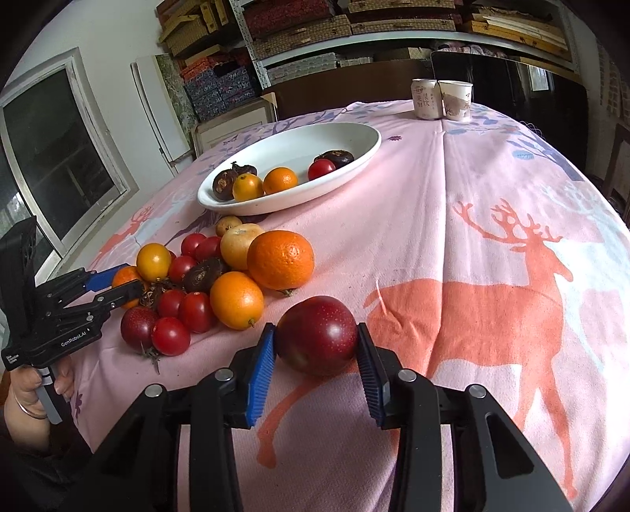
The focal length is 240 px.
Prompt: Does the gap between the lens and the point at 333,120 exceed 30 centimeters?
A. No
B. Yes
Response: B

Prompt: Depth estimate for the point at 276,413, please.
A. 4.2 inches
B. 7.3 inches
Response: A

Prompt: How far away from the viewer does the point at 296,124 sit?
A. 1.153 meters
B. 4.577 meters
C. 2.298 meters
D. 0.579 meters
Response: D

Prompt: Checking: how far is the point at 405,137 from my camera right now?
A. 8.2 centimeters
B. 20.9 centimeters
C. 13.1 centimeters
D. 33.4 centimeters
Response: D

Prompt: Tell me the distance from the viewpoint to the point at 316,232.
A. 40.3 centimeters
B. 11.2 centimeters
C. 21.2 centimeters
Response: C

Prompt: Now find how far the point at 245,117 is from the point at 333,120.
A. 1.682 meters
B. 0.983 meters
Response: B

